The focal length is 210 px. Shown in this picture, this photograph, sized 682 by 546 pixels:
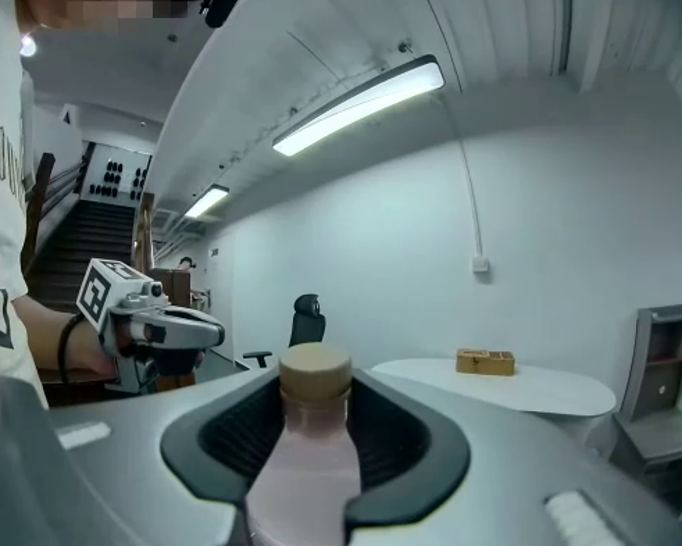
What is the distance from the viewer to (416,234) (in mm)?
1423

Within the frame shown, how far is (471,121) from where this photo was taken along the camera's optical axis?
3.837ft

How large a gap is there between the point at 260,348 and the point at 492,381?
94.50 inches

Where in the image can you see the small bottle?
(304, 481)

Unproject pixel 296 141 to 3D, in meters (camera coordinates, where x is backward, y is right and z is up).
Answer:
(-1.324, -0.299, 0.942)

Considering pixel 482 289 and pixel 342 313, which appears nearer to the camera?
pixel 482 289

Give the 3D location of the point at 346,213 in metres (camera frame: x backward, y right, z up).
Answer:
(-1.768, 0.053, 0.512)

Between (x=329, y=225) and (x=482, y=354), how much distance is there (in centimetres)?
150.7

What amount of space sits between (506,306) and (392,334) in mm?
763

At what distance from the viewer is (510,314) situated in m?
1.056

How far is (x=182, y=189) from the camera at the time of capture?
2.473 meters

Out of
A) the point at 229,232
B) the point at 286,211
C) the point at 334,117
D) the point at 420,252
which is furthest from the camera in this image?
the point at 229,232

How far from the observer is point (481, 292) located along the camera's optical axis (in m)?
1.164

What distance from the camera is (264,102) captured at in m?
1.288

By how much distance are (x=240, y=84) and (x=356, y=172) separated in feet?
3.758

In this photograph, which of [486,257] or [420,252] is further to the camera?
[420,252]

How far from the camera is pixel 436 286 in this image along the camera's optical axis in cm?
132.9

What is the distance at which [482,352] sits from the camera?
1058 millimetres
